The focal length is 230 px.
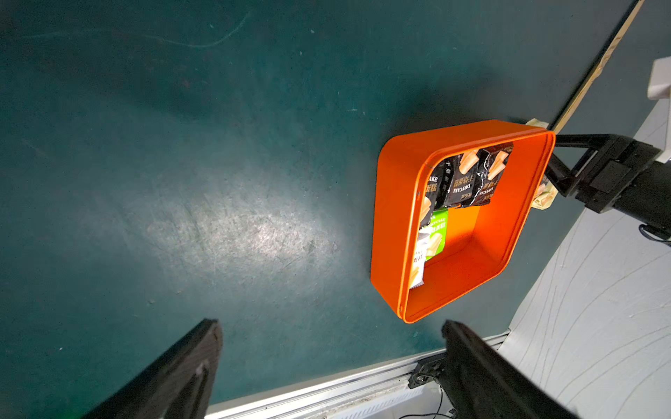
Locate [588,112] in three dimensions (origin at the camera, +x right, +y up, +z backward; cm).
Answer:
(39.6, 13.4, -36.3)

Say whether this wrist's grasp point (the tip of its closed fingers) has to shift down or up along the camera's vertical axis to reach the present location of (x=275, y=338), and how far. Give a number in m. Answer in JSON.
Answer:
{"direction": "down", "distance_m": 0.087}

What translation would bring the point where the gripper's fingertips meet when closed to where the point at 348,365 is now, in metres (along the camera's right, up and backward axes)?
(0.023, -0.175, -0.256)

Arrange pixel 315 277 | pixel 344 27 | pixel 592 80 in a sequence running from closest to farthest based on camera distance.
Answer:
1. pixel 344 27
2. pixel 315 277
3. pixel 592 80

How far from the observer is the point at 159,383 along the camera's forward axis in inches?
2.53

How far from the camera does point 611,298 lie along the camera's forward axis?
511mm

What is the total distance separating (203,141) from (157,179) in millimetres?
37

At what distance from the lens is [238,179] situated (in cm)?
17.4

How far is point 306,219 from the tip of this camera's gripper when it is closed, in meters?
0.13

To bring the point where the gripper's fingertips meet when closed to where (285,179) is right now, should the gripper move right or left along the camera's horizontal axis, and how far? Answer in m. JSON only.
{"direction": "left", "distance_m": 0.039}

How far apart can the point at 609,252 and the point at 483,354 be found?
71.4 cm

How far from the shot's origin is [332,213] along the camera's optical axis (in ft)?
0.74

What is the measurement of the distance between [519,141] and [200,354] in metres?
0.33

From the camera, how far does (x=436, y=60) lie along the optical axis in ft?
0.68

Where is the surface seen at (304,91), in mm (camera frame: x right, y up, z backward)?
(-21, 77, -169)

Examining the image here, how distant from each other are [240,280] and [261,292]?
26 millimetres

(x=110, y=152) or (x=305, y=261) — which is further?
(x=305, y=261)

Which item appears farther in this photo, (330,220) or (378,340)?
(378,340)

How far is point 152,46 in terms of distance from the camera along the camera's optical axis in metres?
0.13

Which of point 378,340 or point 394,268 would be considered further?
point 378,340

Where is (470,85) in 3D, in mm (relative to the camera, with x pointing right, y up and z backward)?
(138, 113, -236)

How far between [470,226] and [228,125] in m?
0.33

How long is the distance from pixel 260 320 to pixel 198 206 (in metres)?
0.13

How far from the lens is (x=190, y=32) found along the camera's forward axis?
0.429 feet

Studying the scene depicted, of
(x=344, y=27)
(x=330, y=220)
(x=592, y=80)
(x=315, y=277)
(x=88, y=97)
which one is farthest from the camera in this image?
(x=592, y=80)

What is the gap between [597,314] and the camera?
1.728ft

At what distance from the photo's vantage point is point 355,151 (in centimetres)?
20.8
